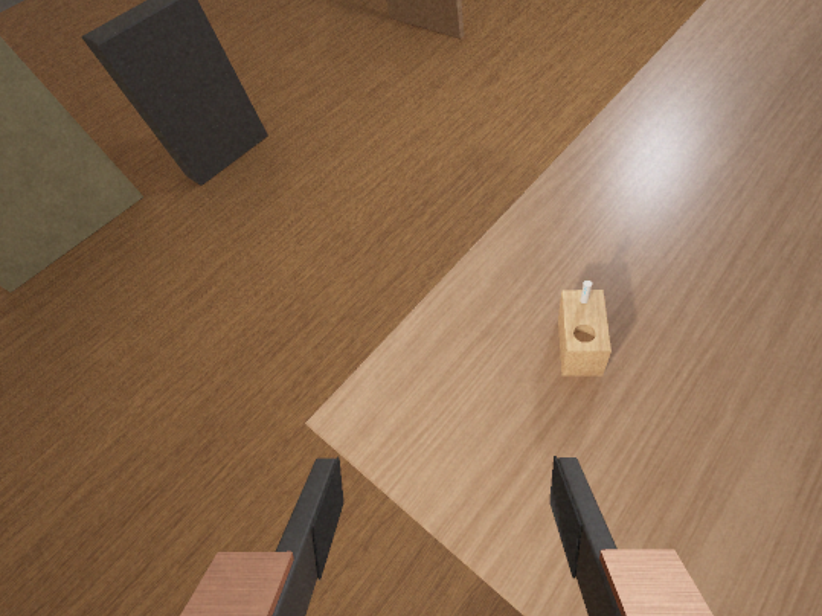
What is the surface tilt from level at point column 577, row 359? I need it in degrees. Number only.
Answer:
89
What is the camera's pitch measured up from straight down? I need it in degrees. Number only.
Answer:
37
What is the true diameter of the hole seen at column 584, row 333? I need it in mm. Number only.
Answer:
18
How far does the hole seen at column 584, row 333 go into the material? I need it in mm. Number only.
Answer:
12
